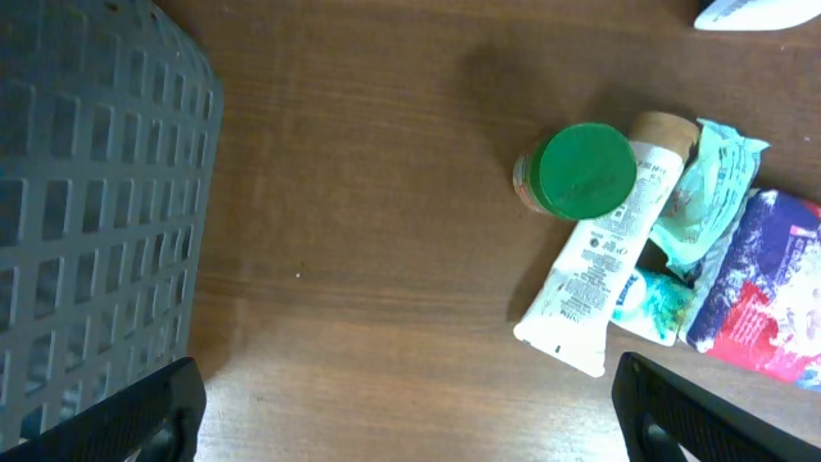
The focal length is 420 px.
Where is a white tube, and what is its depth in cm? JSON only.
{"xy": [562, 326], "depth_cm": 34.6}
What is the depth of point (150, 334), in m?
0.30
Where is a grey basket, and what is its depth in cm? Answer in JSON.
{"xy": [112, 90], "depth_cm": 21.1}
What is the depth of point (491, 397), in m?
0.39
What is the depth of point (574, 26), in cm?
35.3
